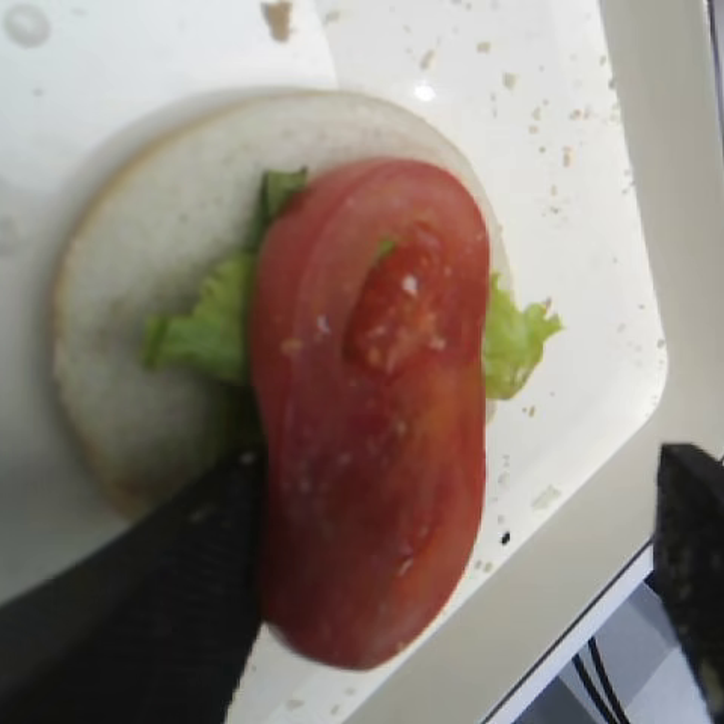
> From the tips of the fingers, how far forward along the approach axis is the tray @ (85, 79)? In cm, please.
2.0 cm along the approach axis.
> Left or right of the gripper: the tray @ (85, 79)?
Going by the photo, left.
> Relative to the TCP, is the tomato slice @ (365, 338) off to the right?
No.
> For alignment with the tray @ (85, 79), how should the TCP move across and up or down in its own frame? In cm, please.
Shift 5.9 cm left and 6.4 cm up.
